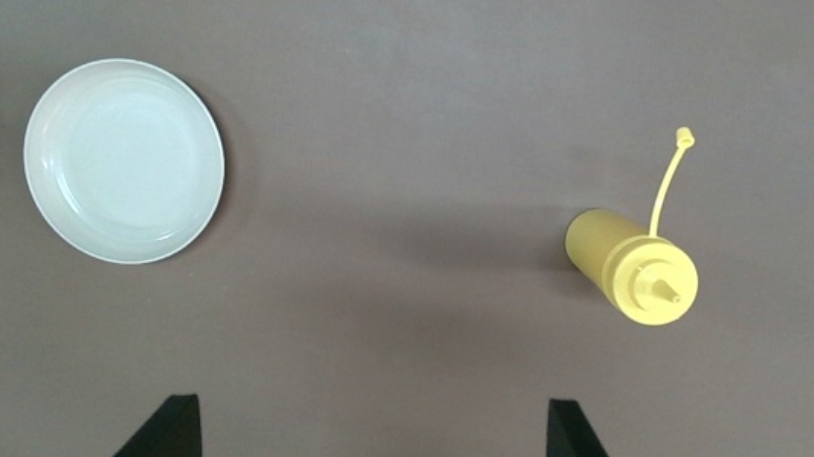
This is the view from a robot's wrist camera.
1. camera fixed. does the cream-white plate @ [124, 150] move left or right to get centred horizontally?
right
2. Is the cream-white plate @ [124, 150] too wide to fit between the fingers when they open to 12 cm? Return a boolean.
true
